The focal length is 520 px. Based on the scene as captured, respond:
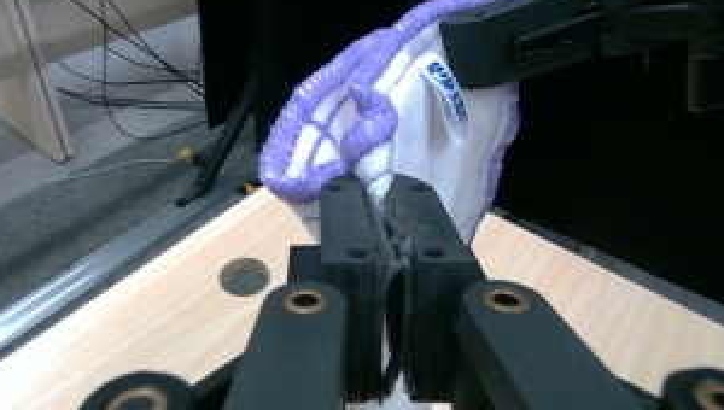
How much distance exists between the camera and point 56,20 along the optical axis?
134.3 cm

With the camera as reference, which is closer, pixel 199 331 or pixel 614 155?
pixel 199 331

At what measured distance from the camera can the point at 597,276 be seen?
551mm

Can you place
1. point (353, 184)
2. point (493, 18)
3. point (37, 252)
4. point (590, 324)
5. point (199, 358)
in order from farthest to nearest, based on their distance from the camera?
point (37, 252)
point (590, 324)
point (199, 358)
point (493, 18)
point (353, 184)

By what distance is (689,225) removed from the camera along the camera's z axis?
0.97 meters

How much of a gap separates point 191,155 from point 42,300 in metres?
0.62

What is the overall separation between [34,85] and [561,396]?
1.68 metres

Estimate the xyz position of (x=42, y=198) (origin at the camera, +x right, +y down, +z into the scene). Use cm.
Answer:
(-92.2, -1.6, 144.5)

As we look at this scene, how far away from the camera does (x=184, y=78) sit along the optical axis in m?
1.93

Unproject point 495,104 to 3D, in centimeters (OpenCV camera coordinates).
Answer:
(4.2, -3.2, 16.7)

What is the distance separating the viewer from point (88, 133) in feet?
5.55

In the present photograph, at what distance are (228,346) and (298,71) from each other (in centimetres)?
114.5

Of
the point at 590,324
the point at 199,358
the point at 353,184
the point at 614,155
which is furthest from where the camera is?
the point at 614,155

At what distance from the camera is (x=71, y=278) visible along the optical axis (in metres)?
1.23

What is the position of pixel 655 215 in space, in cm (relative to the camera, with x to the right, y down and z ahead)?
(53.6, 1.9, 99.3)

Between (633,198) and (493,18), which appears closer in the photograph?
(493,18)

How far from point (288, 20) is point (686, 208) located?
101.4 cm

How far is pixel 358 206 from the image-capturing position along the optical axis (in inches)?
3.71

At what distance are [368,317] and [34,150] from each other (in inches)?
73.44

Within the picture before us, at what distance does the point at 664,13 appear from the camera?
13.6 centimetres

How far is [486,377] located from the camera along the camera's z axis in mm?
63

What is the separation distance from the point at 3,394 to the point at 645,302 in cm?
57.3

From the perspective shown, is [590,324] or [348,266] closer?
[348,266]
